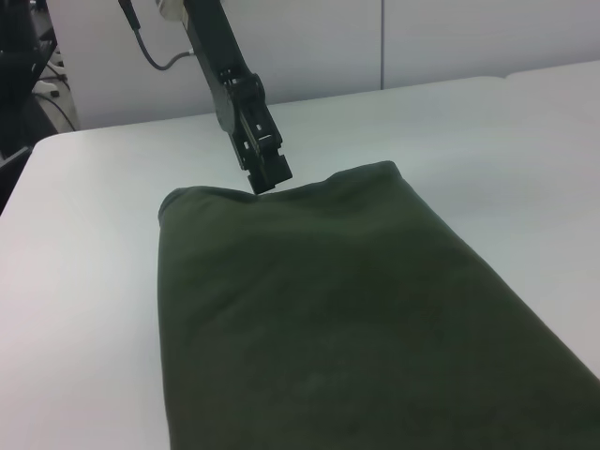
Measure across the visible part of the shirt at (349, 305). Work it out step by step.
Physical size: about 22.3 cm
Endpoints: (158, 305), (527, 305)
Apparent size = 527 - 158 = 369 px
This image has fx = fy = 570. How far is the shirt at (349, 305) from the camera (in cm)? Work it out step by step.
Distance from the camera = focal length * physical size / apparent size = 570 * 22.3 / 369 = 34.4 cm
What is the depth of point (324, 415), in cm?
27.9
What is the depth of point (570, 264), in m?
0.38
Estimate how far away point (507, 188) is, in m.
0.48
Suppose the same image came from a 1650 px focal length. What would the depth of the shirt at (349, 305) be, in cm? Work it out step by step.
Distance from the camera = focal length * physical size / apparent size = 1650 * 22.3 / 369 = 99.7 cm
